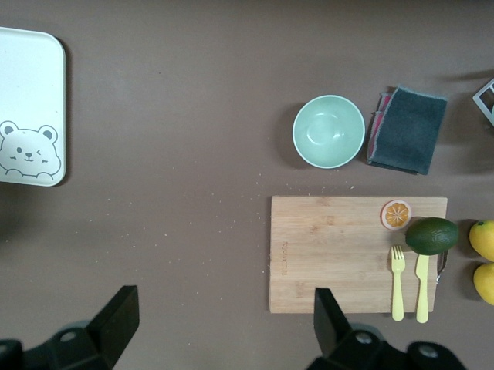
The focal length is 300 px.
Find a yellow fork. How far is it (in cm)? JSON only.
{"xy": [397, 253], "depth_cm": 56.0}
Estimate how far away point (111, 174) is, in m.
0.56
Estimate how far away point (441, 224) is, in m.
0.50
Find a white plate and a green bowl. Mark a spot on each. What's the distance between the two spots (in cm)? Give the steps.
White plate: at (32, 55), depth ≈ 51.3 cm
Green bowl: at (328, 126), depth ≈ 52.4 cm
Offset in the image plane ≈ 53.0 cm
Depth offset = 52.4 - 51.3 = 1.1 cm
Distance = sqrt(offset in the image plane^2 + depth offset^2) = sqrt(53.0^2 + 1.1^2) = 53.0 cm
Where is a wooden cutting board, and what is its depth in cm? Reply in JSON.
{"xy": [332, 243], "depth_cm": 56.4}
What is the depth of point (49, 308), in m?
0.61
